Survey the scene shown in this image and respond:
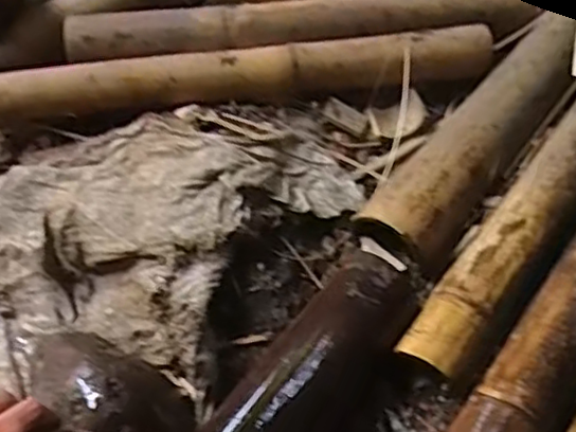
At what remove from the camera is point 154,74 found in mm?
761

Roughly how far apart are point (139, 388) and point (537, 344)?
0.321 m

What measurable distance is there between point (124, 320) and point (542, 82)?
48.7 cm

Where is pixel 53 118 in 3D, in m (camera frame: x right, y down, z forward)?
(-0.253, -0.106, 0.762)

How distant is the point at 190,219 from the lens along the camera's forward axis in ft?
2.122

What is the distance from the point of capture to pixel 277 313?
647mm

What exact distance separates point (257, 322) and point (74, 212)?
0.705 ft

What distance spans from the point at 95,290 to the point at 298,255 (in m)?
0.212

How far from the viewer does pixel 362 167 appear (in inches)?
28.98

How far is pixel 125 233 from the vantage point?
66.6 cm

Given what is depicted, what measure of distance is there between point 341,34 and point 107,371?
0.454 m

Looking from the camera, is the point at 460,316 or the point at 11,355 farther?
the point at 11,355

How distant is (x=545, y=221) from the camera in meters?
0.638

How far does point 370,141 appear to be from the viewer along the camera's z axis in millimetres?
772

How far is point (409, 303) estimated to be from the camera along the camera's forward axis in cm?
60.4

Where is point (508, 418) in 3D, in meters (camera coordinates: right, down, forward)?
(0.167, 0.153, 0.536)

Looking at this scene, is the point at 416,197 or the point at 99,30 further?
the point at 99,30

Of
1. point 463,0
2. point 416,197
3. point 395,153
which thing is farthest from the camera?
point 463,0

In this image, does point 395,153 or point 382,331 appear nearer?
point 382,331

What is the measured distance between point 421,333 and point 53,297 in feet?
1.187

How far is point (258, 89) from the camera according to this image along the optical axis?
780 millimetres

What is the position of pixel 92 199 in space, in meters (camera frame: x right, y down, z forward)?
(-0.191, -0.016, 0.692)

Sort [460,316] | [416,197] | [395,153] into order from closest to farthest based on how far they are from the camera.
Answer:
[460,316], [416,197], [395,153]
